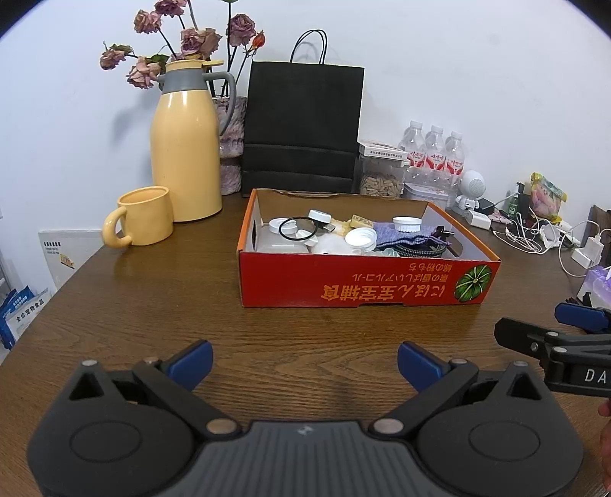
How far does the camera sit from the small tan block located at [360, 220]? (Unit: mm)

approx. 390 mm

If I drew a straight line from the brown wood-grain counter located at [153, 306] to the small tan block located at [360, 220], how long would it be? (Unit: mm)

approx. 294 mm

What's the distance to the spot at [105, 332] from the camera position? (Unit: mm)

approx. 256 mm

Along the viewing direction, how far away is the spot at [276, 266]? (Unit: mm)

approx. 283 mm

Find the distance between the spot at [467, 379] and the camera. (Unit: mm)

approx. 77 mm

